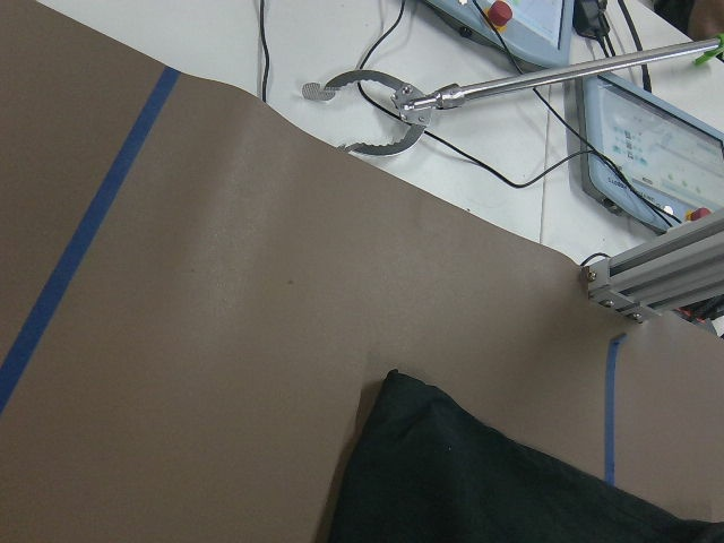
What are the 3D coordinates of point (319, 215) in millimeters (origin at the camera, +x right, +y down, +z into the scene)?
(-30, -41, 367)

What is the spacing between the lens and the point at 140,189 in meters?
0.318

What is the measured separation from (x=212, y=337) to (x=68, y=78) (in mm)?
183

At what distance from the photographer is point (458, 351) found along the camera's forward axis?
0.380 m

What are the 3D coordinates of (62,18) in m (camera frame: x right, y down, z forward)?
(-0.191, -0.163, 0.334)

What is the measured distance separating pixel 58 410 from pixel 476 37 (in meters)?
0.634

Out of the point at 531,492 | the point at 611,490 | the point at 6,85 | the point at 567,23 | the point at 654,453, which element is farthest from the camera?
the point at 567,23

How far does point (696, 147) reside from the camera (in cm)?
78.0

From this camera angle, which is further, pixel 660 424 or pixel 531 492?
pixel 660 424

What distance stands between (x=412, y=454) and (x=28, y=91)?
31.9 cm

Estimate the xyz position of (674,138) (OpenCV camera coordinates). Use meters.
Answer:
(0.454, -0.198, 0.763)

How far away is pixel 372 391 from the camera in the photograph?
34.1cm

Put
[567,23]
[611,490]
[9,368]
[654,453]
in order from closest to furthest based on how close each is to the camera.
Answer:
1. [9,368]
2. [611,490]
3. [654,453]
4. [567,23]

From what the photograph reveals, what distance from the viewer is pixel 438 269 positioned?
1.298 feet

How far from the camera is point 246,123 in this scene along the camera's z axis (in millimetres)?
365

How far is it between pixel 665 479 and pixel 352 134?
42.0cm

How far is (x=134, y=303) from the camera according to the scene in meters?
0.295

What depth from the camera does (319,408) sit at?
12.63 inches

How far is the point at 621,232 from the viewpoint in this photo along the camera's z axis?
2.225 ft

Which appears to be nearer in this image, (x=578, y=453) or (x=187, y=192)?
(x=187, y=192)

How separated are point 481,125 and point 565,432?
0.383m

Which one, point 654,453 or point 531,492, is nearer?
point 531,492

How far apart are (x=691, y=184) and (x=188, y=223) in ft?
2.333
